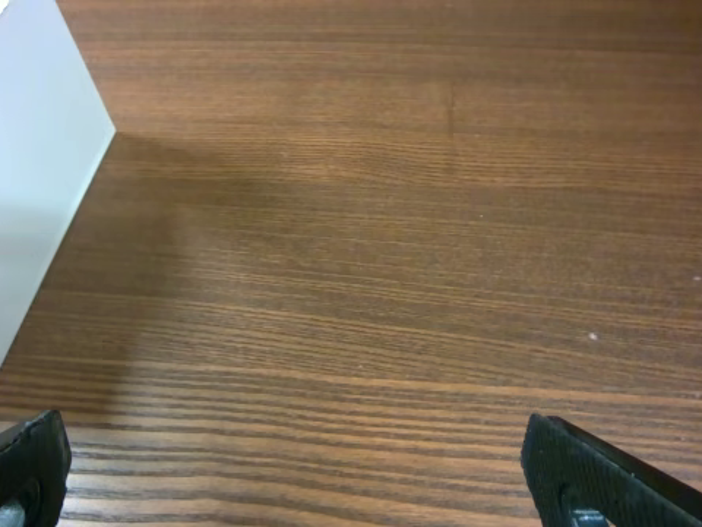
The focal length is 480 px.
[request] Taking point (x=53, y=456) as the closer one, how much farther is point (x=88, y=60)?
[reply] 27cm.
